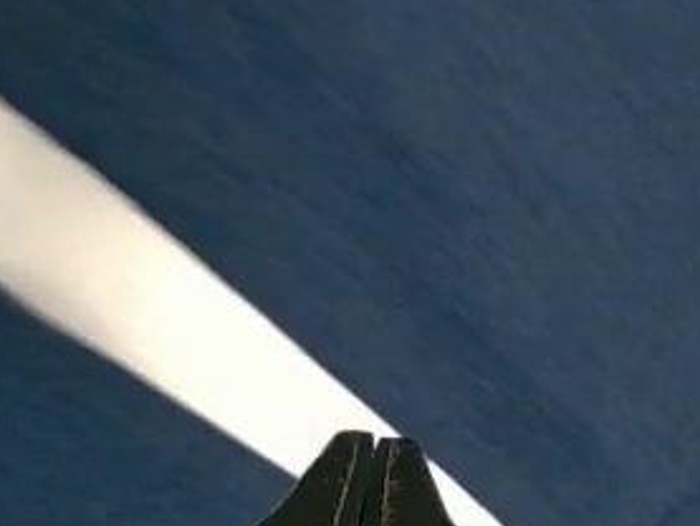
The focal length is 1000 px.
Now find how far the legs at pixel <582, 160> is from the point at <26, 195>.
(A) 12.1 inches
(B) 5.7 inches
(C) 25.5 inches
B
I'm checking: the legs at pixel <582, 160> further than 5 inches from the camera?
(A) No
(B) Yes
B
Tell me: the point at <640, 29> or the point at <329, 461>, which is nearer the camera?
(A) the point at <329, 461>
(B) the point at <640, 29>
A
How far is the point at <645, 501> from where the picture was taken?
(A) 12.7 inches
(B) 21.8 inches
A
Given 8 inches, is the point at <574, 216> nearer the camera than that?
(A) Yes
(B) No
B
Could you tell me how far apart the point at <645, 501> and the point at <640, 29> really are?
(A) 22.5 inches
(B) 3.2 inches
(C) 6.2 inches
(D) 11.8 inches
C
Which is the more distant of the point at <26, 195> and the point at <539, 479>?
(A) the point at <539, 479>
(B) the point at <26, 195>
A
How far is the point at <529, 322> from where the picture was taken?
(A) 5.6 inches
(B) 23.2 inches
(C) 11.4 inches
C
